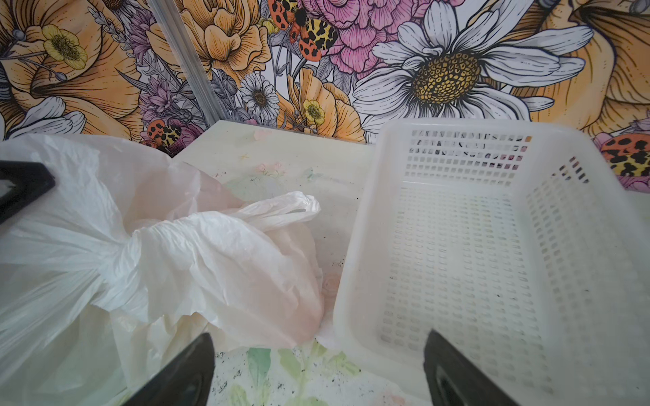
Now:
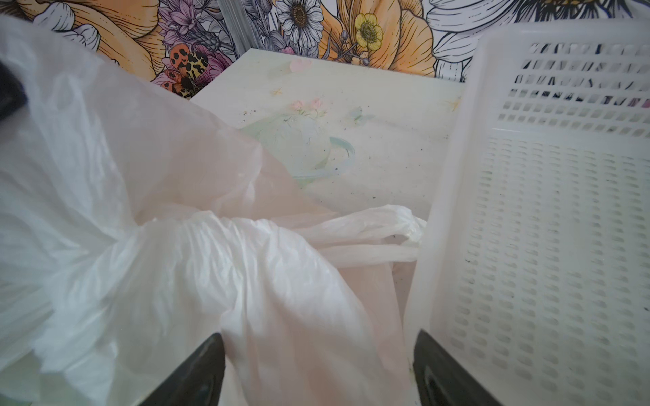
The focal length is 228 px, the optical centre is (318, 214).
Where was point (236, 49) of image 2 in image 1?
[207, 120]
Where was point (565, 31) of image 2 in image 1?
[432, 124]
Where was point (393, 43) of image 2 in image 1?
[333, 120]
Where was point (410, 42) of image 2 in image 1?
[344, 119]
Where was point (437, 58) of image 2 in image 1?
[365, 130]
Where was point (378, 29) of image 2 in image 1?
[321, 110]
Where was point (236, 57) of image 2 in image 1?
[206, 126]
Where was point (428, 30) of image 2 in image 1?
[355, 113]
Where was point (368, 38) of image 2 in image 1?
[314, 115]
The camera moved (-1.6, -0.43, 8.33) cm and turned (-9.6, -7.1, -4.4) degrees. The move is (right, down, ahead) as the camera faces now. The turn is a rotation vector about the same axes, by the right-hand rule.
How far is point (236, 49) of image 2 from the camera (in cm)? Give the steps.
Match in image 1: (207, 120)
Lens distortion: small, but non-square pixels can throw off triangulation
Depth ≈ 61.8 cm
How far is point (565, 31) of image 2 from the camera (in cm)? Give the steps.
Match in image 1: (432, 124)
Lens distortion: small, but non-square pixels can throw off triangulation
Depth ≈ 22.6 cm
